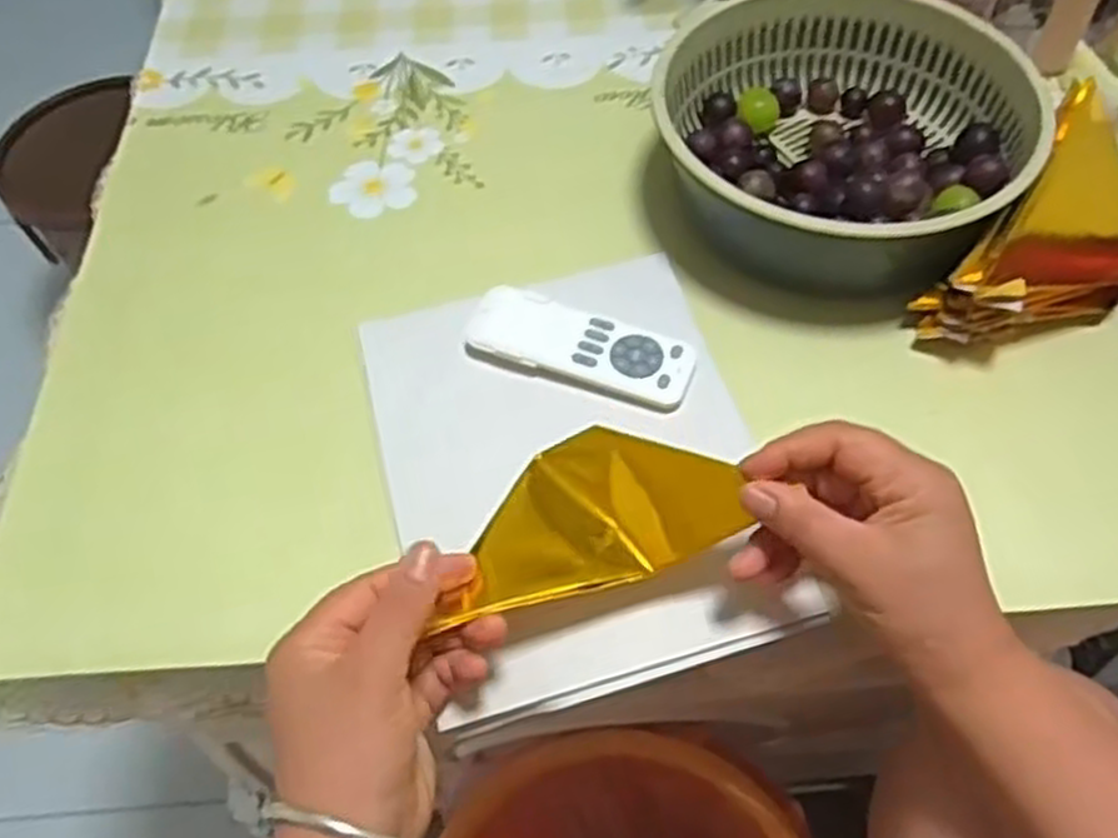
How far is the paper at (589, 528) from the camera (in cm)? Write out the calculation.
Endpoints: (440, 601), (752, 522)
Actual span ≈ 15.1 cm
Span in pixels = √((752 − 440)² + (601 − 522)²) = 322 px
Focal length ≈ 970 px
Distance = focal length × actual span / span in pixels = 970 × 15.1 / 322 = 45.5 cm
